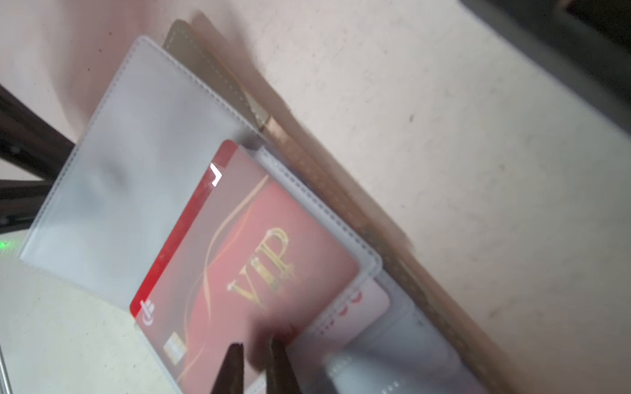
Prompt: If I'm looking through this camera, how far away is pixel <193, 332> in mm?
Response: Its depth is about 105 millimetres.

Prompt: If I'm looking through this camera, how far away is pixel <545, 391> in mm?
Response: Its depth is about 82 millimetres.

Prompt: If I'm looking through this camera, how far away is pixel <147, 247> in mm?
Response: Its depth is about 108 millimetres.

Prompt: If I'm looking through this camera, how far away is pixel <209, 50> in mm?
Response: Its depth is about 109 millimetres.

Prompt: If I'm looking through this camera, how far away is pixel <451, 264> in mm?
Response: Its depth is about 86 millimetres.

Prompt: If I'm looking through this camera, how far away is pixel <91, 364> in mm?
Response: Its depth is about 150 millimetres.

Prompt: Distance of pixel <61, 248> from the lens in mm?
Response: 100 millimetres, roughly.

Prompt: Give the 3D distance separating pixel <193, 332> and pixel <209, 50>. Give it in mm.
Response: About 99 millimetres, straight-line.

